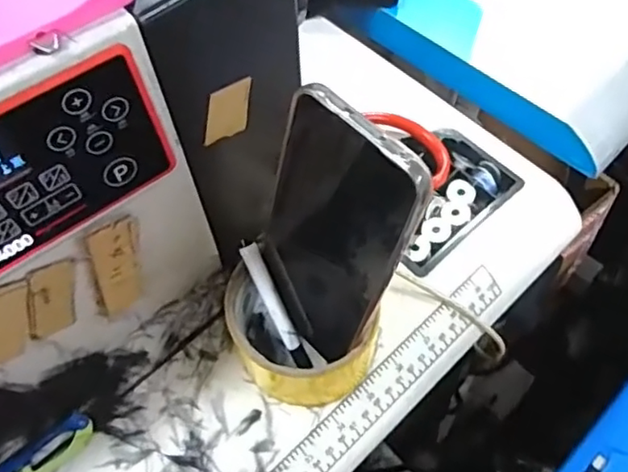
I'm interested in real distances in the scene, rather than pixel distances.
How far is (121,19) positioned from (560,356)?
101.6cm

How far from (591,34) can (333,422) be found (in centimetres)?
38.9

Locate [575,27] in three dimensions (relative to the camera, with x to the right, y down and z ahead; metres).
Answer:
(0.228, -0.182, 0.515)

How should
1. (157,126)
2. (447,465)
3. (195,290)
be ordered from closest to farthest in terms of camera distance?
(157,126)
(195,290)
(447,465)

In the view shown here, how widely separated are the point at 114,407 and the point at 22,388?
0.172 ft

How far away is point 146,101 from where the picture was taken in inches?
10.15

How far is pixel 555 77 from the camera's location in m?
0.49

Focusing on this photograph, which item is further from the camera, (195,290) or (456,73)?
(456,73)

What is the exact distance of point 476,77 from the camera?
503mm

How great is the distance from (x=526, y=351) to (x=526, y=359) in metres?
0.01

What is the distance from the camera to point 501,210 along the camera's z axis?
43.6cm

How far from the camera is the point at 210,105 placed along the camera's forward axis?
0.29 metres

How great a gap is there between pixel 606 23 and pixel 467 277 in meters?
0.28

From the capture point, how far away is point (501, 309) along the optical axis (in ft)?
1.40

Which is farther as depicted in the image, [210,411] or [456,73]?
[456,73]

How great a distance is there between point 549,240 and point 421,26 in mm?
216

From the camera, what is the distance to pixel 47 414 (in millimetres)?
377

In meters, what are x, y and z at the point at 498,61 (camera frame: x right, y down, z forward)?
(0.153, -0.145, 0.494)

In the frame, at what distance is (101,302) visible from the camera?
13.77 inches

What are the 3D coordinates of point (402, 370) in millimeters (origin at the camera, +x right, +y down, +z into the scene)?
(56, 83, 390)

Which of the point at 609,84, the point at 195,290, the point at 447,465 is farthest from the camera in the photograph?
the point at 447,465

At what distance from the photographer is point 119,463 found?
1.183 ft

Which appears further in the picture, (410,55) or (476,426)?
(476,426)
